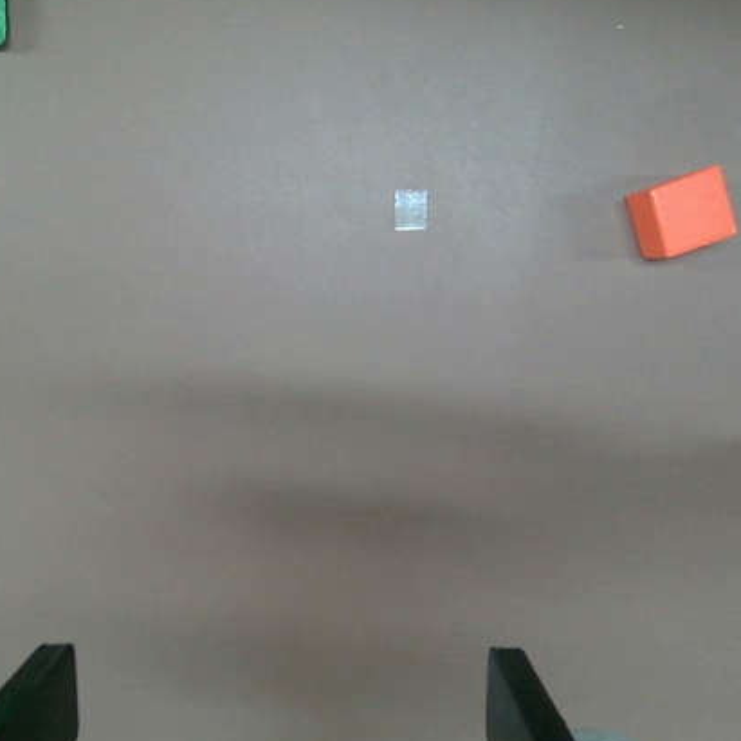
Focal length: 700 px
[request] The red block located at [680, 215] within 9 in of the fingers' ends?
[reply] no
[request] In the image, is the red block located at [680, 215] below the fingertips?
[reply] no
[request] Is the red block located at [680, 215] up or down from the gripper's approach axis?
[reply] up
